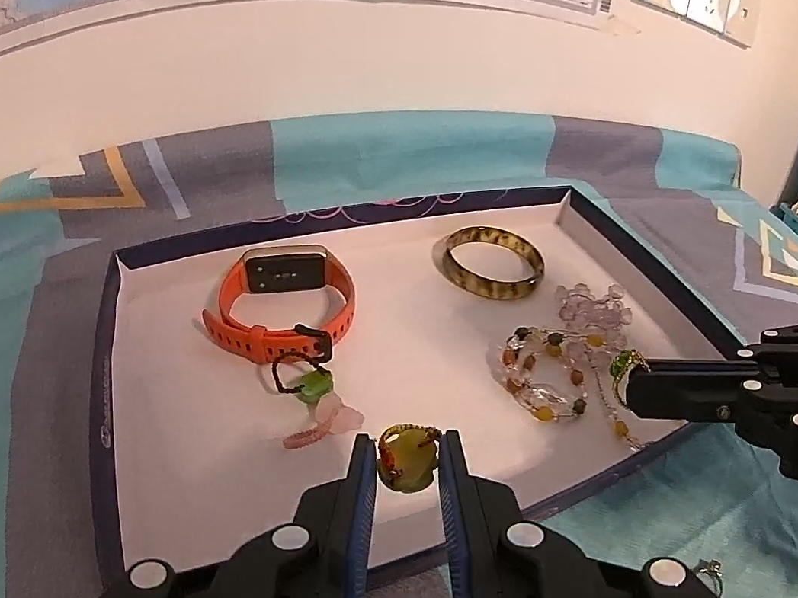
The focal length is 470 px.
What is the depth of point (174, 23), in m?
0.24
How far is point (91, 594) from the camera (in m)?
0.12
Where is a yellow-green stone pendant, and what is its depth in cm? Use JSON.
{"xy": [405, 462], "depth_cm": 12.2}
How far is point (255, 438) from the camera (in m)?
0.18
